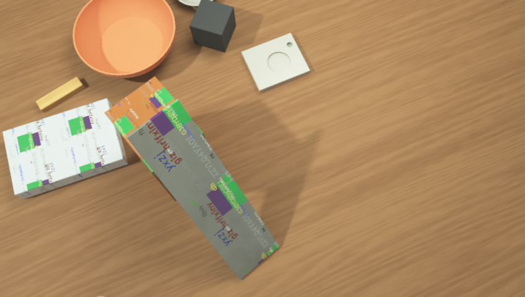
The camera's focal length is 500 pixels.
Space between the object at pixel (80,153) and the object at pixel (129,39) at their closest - 3 cm
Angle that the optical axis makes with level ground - 71°
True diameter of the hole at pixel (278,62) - 4 cm
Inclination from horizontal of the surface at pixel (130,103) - 0°
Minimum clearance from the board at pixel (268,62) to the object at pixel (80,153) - 21 cm
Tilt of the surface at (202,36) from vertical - 0°
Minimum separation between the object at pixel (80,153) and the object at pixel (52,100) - 2 cm
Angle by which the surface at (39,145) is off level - 0°
